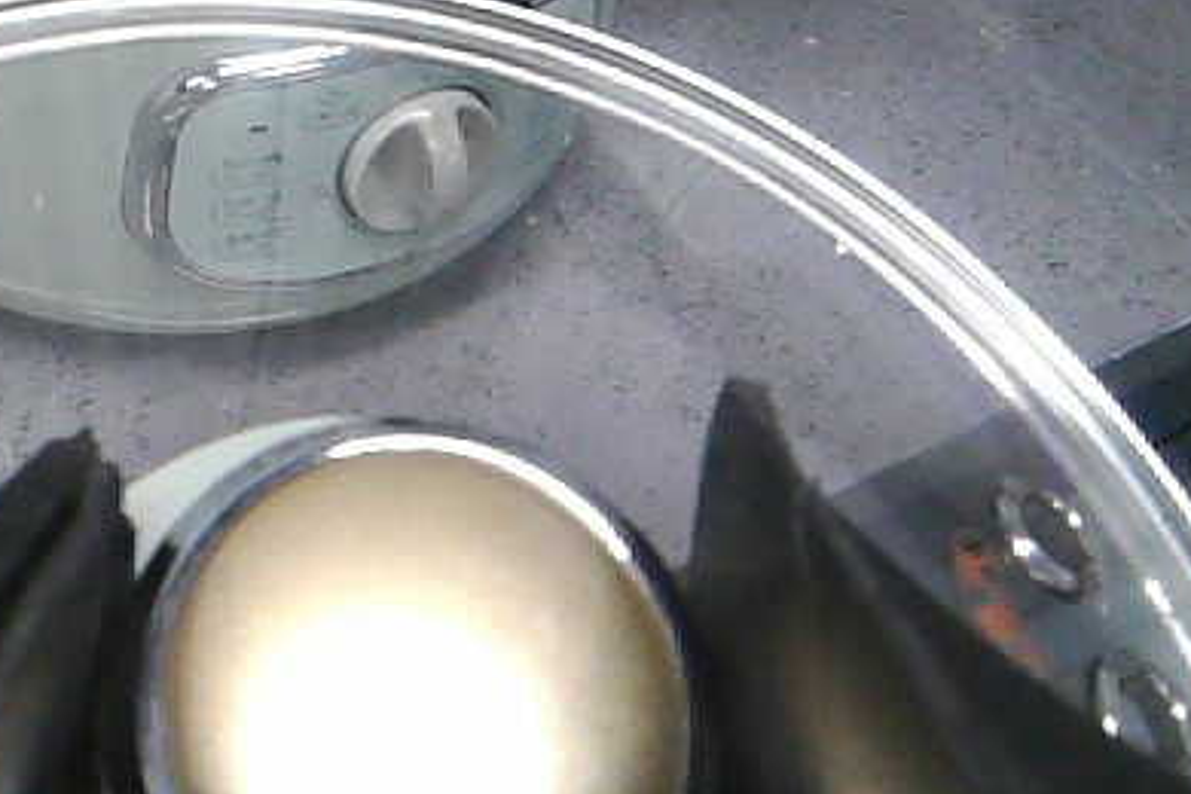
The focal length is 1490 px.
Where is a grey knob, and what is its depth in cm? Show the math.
Location: (419, 163)
Edges: (345, 200), (495, 124)
Size in pixels = √((495 - 345)² + (200 - 124)²) = 168 px
True size ≈ 3.9 cm
Depth = focal length × true size / size in pixels = 1490 × 3.9 / 168 = 34.6 cm
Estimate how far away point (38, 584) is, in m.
0.094
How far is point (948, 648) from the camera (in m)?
0.086
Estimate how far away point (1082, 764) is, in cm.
7.6
